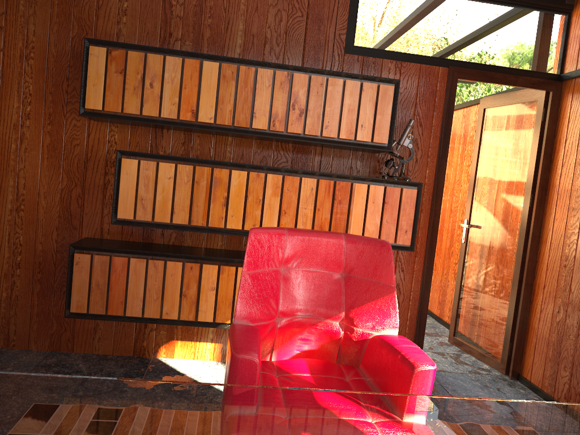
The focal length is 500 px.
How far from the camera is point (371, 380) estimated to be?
5.79ft

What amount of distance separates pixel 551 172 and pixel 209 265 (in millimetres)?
2198

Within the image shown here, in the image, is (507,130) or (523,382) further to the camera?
(507,130)

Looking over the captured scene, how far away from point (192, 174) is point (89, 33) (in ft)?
3.33

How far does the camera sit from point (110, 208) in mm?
2903

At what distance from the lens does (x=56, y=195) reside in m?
2.86

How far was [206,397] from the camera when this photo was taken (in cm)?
115

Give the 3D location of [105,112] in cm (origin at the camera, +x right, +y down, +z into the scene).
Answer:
(-95, -54, 258)

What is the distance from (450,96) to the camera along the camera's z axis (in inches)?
121

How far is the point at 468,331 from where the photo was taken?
3.76 m

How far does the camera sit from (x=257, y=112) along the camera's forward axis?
8.64ft

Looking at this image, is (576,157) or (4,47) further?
(576,157)

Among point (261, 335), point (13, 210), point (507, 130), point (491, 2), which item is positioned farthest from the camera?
point (507, 130)

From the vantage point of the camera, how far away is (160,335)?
9.85 ft

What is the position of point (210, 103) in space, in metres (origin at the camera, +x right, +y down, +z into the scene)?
(-0.41, -0.59, 2.60)

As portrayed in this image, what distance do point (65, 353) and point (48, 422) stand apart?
2173 millimetres

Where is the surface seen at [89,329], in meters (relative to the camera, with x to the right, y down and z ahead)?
(-1.18, 0.66, 2.95)

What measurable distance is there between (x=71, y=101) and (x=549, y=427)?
8.93ft

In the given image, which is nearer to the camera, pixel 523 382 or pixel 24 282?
pixel 24 282

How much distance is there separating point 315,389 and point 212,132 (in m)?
1.83

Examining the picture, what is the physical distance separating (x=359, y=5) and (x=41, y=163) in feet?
6.75

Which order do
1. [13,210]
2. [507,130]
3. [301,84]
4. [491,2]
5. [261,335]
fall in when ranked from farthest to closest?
[507,130]
[491,2]
[13,210]
[301,84]
[261,335]

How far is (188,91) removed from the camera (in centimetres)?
259
